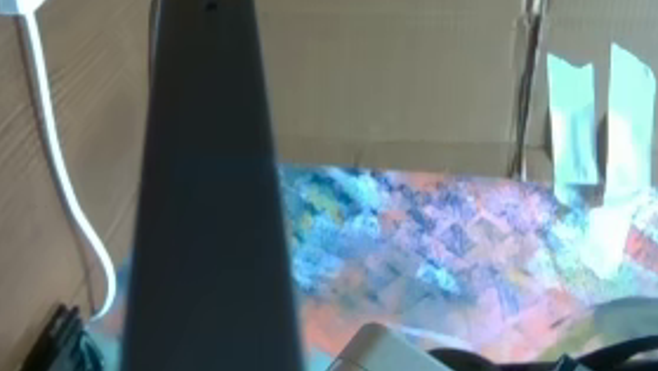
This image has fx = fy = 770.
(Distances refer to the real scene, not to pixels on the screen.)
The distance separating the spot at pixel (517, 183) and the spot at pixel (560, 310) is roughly 22.1 centimetres.
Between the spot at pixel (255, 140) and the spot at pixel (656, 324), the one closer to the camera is the spot at pixel (255, 140).
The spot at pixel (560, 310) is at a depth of 115.2 centimetres.
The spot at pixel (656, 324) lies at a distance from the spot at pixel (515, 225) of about 25.0 centimetres.
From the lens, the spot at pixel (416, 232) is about 111.2 centimetres away.
